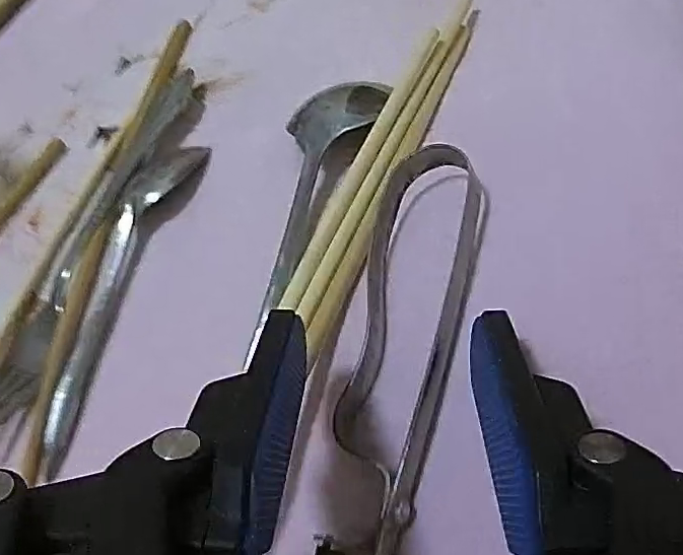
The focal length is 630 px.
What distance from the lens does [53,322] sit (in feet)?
0.674

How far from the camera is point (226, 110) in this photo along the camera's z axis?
0.798 ft

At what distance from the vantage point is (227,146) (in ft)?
0.747

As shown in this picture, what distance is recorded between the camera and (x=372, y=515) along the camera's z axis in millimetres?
130

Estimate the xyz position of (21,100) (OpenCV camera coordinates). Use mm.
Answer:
(-194, -98, 329)

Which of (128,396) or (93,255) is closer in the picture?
(128,396)

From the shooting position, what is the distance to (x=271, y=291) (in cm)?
17.0

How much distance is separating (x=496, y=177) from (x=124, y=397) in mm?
126

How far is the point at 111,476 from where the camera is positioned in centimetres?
7.7

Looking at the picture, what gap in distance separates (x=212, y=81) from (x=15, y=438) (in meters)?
0.169

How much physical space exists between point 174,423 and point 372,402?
0.057 m

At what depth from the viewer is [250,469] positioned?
8.4 cm

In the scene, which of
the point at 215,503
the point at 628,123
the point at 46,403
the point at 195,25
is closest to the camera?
the point at 215,503

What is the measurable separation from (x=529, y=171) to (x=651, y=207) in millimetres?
37

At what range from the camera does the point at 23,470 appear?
172 mm

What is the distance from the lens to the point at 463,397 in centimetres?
13.9

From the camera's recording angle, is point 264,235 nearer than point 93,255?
Yes

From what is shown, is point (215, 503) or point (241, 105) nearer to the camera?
point (215, 503)

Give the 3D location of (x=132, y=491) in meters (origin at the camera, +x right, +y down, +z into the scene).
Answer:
(-0.027, 0.029, 0.075)

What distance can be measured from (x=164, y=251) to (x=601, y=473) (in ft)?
0.540

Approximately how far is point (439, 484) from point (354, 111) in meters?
0.123

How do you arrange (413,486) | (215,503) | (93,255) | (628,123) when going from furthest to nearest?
(93,255) > (628,123) > (413,486) > (215,503)

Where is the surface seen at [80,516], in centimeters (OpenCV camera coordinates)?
(-3.5, 3.3, 7.5)
